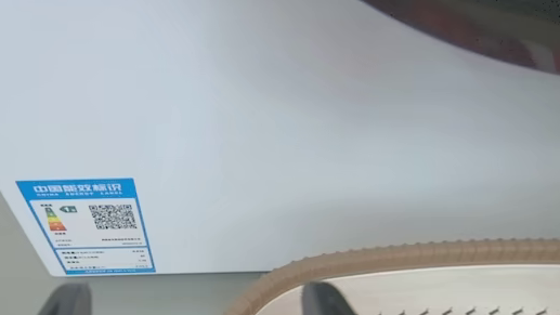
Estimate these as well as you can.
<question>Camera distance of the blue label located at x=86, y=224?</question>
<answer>Approx. 0.329m.</answer>
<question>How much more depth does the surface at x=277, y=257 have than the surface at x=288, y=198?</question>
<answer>Approx. 0.050m.</answer>
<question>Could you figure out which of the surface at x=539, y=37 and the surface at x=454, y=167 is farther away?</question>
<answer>The surface at x=454, y=167.</answer>
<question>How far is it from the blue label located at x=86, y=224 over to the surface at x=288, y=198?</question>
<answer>Approx. 0.133m.</answer>
